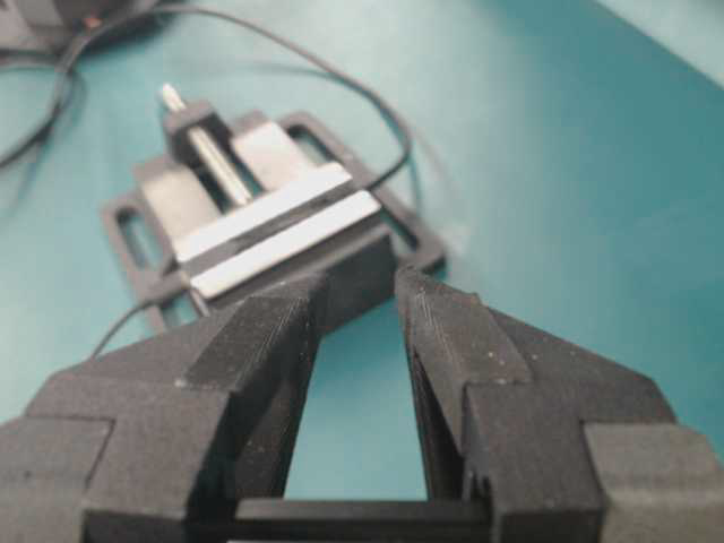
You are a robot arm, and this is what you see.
Checking: how far is point [688, 180] from my camera right now?
Answer: About 15.9in
please estimate depth for point [394, 510]
Answer: About 3.0in
Which is nearer in depth, point [119, 376] or point [327, 20]?
Answer: Point [119, 376]
Estimate depth: point [632, 252].
Answer: About 15.1in
depth of point [691, 24]
Answer: About 18.0in
Could you tell me how far apart point [691, 24] and point [394, 510] really are?
Answer: About 18.5in
Let me know the depth of point [646, 416].
Answer: About 3.2in
